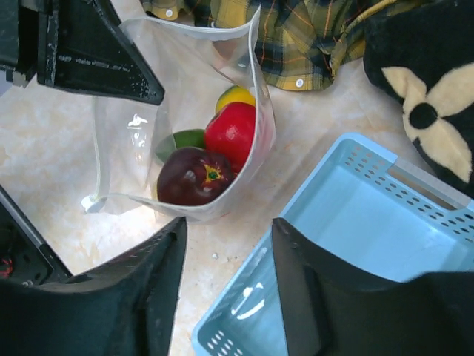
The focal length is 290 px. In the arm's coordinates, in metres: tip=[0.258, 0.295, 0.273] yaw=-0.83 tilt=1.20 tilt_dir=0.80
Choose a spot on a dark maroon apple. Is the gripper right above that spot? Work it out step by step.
Dark maroon apple: at (196, 174)
Spot straight below the gripper: (255, 248)
Gap right in the image ≈ -0.042 m
Gap up in the image ≈ 0.056 m
Image right, in the arm's axes = (cos(yaw), sin(yaw)) = (cos(-0.83), sin(-0.83)) = (0.675, -0.738)
Image up, in the arm's axes = (-sin(yaw), cos(yaw)) = (0.738, 0.675)
Move = gap right × image right + gap up × image up = -0.042 × (0.675, -0.738) + 0.056 × (0.738, 0.675) = (0.013, 0.069) m
Goal = tip + move = (0.258, 0.295) + (0.013, 0.069) = (0.271, 0.364) m
Distance to move = √(0.013² + 0.069²) = 0.070 m
Lined up (within 0.02 m)? 0.070 ≥ 0.02, so no
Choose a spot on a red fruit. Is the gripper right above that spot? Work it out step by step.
Red fruit: at (229, 131)
Spot straight below the gripper: (255, 248)
Gap right in the image ≈ -0.018 m
Gap up in the image ≈ 0.107 m
Image right, in the arm's axes = (cos(yaw), sin(yaw)) = (cos(-0.83), sin(-0.83)) = (0.675, -0.738)
Image up, in the arm's axes = (-sin(yaw), cos(yaw)) = (0.738, 0.675)
Move = gap right × image right + gap up × image up = -0.018 × (0.675, -0.738) + 0.107 × (0.738, 0.675) = (0.067, 0.086) m
Goal = tip + move = (0.258, 0.295) + (0.067, 0.086) = (0.325, 0.381) m
Distance to move = √(0.067² + 0.086²) = 0.109 m
Lined up (within 0.02 m)? 0.109 ≥ 0.02, so no
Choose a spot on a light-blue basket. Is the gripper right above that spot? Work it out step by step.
Light-blue basket: at (398, 230)
Spot straight below the gripper: (255, 248)
Gap right in the image ≈ 0.179 m
Gap up in the image ≈ 0.028 m
Image right, in the arm's axes = (cos(yaw), sin(yaw)) = (cos(-0.83), sin(-0.83)) = (0.675, -0.738)
Image up, in the arm's axes = (-sin(yaw), cos(yaw)) = (0.738, 0.675)
Move = gap right × image right + gap up × image up = 0.179 × (0.675, -0.738) + 0.028 × (0.738, 0.675) = (0.141, -0.113) m
Goal = tip + move = (0.258, 0.295) + (0.141, -0.113) = (0.399, 0.182) m
Distance to move = √(0.141² + (-0.113)²) = 0.181 m
Lined up (within 0.02 m)? 0.181 ≥ 0.02, so no
